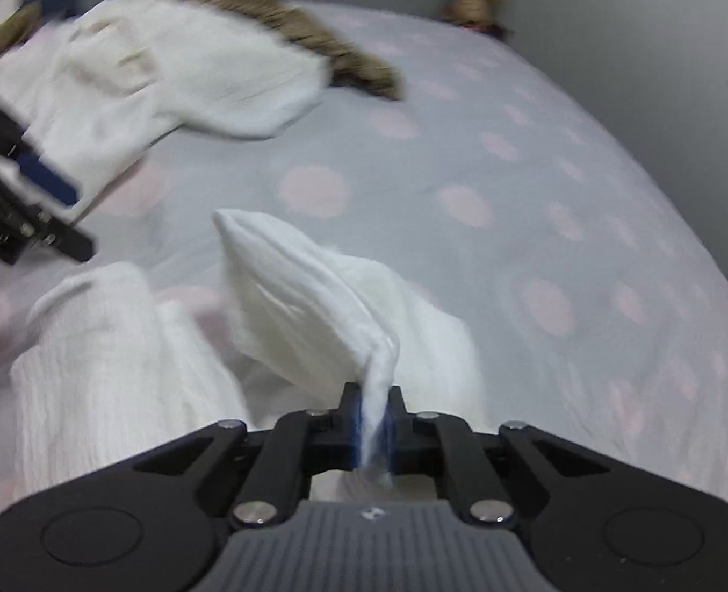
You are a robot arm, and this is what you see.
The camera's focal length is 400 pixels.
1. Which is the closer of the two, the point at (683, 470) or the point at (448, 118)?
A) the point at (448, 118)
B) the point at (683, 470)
B)
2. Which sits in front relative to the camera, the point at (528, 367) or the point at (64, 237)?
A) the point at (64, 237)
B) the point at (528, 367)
A)
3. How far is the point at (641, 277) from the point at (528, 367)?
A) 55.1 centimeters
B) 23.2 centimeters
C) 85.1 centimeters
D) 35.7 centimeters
D)
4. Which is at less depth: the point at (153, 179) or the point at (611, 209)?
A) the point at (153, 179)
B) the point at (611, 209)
A)
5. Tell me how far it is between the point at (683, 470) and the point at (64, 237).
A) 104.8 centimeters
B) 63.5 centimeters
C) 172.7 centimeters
B)
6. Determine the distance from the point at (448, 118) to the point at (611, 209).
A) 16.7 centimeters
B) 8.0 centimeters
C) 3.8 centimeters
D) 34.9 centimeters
D)
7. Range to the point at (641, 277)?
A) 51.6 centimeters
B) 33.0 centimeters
A)
